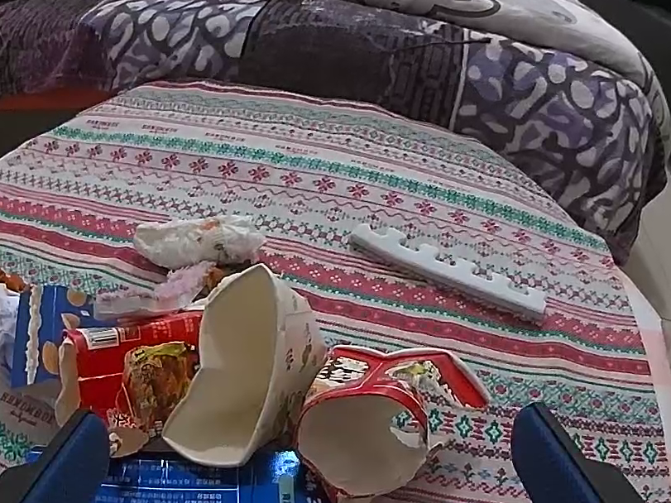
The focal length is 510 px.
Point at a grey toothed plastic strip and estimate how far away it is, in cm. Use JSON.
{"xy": [446, 268], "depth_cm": 34.7}
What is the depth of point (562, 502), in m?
0.09
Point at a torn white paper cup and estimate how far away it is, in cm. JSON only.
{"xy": [251, 367], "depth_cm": 20.3}
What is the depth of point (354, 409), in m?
0.19
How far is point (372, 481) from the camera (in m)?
0.20
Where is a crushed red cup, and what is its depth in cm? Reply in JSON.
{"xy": [380, 425], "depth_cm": 19.6}
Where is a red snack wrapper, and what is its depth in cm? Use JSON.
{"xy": [131, 371], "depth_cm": 19.2}
